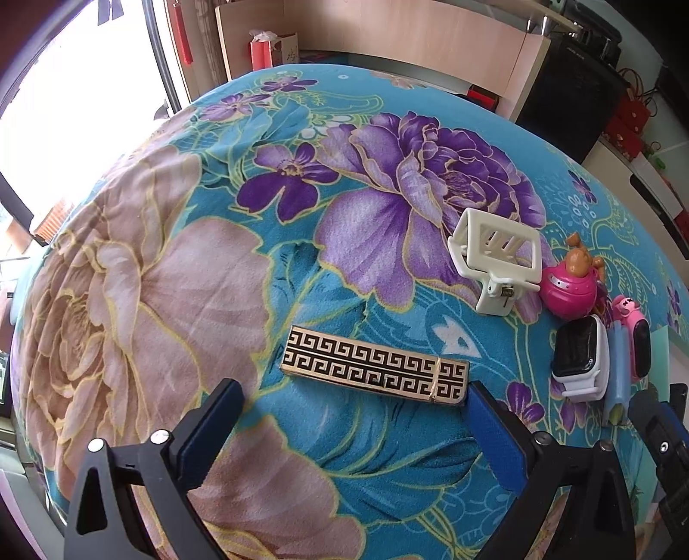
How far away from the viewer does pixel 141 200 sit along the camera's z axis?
14.1cm

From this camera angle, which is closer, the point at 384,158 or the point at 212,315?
the point at 212,315

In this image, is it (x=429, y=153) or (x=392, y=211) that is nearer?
(x=392, y=211)

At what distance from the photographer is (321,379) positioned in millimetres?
105

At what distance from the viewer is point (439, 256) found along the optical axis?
0.475 feet

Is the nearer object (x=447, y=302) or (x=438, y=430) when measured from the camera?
(x=438, y=430)

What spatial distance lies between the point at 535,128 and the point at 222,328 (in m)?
1.295

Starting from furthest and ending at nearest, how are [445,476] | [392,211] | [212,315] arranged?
[392,211]
[212,315]
[445,476]

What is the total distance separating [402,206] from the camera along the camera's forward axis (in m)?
0.155

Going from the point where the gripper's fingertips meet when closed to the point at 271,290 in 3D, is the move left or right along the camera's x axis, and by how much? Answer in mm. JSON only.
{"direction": "left", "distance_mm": 39}

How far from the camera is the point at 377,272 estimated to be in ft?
0.449

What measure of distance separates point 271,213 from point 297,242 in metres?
0.029

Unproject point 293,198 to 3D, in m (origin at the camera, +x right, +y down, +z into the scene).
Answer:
(-0.035, -0.066, 0.153)

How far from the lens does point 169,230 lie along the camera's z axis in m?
0.139

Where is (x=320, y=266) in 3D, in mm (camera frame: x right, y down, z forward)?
(-15, -19, 137)

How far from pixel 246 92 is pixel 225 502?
37.5cm

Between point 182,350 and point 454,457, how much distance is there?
14.1cm

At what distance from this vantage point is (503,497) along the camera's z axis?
0.090 m

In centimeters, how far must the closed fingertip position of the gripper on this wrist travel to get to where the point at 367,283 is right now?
4.6

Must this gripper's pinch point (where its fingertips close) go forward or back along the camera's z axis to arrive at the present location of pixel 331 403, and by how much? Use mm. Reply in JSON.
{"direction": "back", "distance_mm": 22}

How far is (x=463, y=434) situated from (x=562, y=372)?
7.1cm

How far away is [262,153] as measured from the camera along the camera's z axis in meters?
0.164

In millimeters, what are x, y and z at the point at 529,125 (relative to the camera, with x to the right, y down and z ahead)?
(765, -761, 740)

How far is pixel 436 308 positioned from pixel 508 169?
0.556 ft

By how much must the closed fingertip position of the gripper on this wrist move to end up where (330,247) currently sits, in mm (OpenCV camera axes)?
(-10, -66, 11)

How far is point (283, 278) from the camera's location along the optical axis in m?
0.132

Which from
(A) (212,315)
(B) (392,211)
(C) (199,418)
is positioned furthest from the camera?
(B) (392,211)
